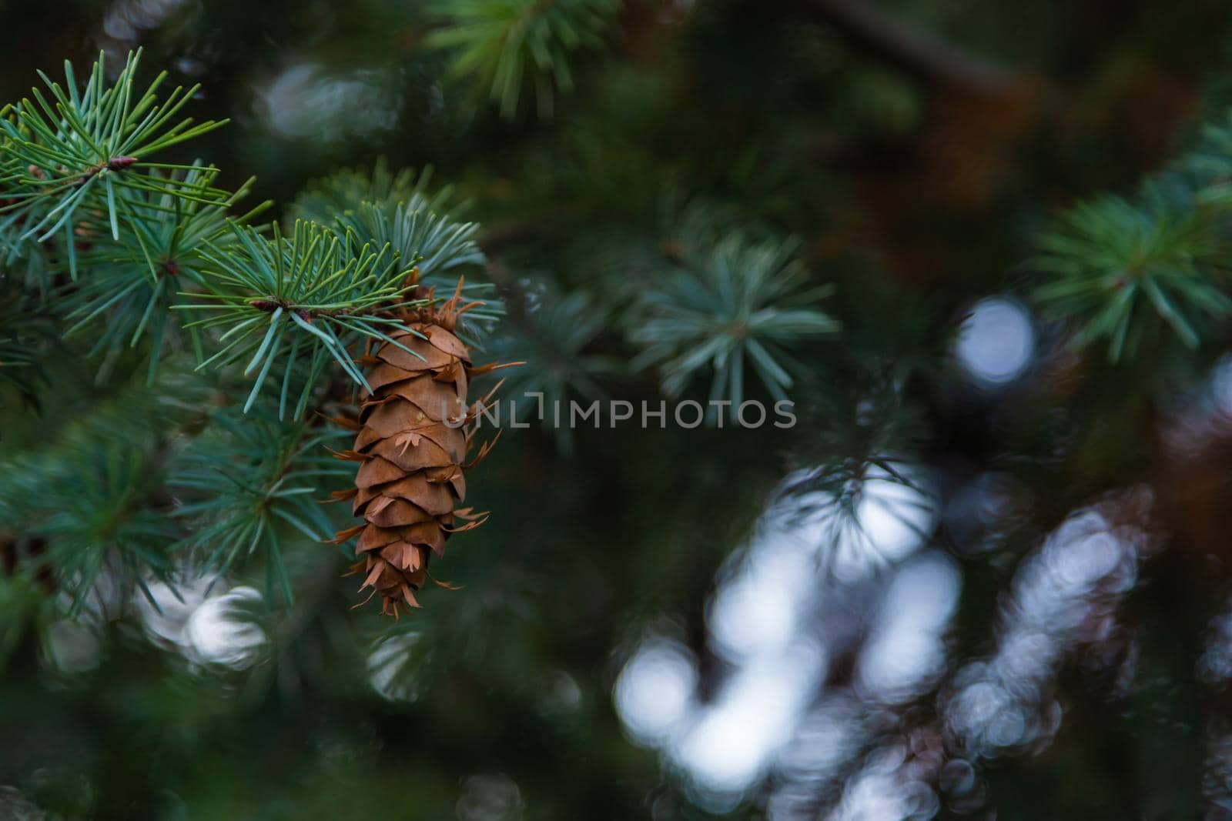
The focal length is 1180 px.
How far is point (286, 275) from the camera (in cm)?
24.2
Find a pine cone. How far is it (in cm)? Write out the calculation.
Position in the image: (413, 455)
Edges: (388, 612), (430, 292)
Size in pixels = √((430 - 388)² + (612 - 292)²) = 323 px
Physical size ≈ 6.8 cm
Depth = focal length · physical size / size in pixels = 1180 · 6.8 / 323 = 24.8 cm
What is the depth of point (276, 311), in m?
0.234
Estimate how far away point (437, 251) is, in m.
0.270
